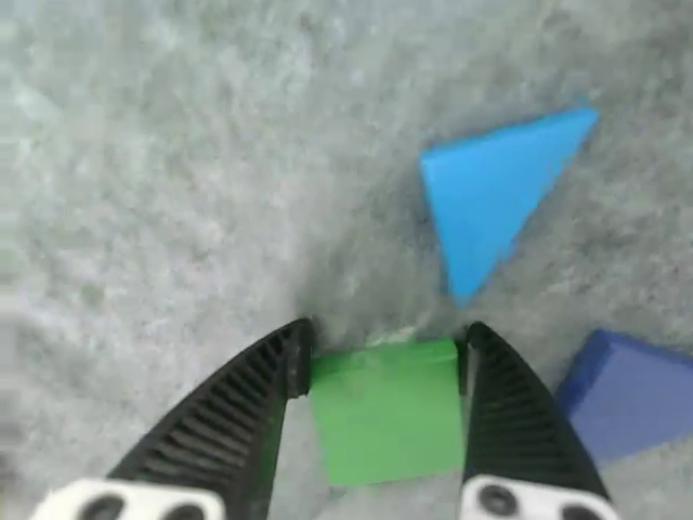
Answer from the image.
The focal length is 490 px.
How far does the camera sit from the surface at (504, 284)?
Roughly 11.2 centimetres.
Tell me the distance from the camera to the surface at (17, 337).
11.9 centimetres from the camera.
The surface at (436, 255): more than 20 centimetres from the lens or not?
No.
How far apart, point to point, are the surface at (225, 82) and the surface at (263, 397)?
About 6.1 centimetres, straight-line.
